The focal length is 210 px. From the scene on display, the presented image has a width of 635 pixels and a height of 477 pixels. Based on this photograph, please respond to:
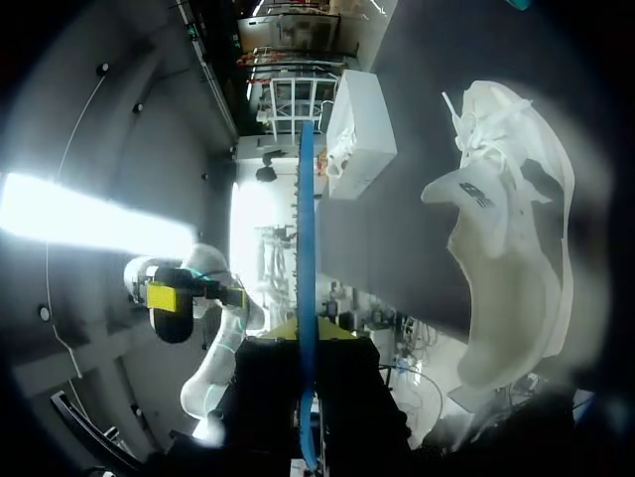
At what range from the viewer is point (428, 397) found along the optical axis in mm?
1119

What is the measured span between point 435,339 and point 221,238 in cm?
449.4

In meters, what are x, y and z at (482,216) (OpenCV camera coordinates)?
(0.092, -0.013, 0.083)

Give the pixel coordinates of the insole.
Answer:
[307, 248]

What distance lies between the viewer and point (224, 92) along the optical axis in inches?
140.81

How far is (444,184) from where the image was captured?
0.307 ft

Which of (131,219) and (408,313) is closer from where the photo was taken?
(408,313)

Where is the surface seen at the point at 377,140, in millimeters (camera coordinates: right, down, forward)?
(151, -225, 415)

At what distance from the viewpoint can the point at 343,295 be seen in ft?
13.103

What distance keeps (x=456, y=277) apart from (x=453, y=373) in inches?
50.41

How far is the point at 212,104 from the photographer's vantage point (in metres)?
3.395

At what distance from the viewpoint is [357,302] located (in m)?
3.385

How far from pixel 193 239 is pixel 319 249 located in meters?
2.883

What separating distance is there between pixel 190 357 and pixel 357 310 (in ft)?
9.937

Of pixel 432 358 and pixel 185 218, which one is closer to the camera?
pixel 432 358

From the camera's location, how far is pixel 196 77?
2.476 m

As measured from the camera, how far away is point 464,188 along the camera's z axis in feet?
0.289

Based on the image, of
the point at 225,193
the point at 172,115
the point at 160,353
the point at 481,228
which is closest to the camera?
the point at 481,228

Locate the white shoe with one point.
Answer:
(516, 248)
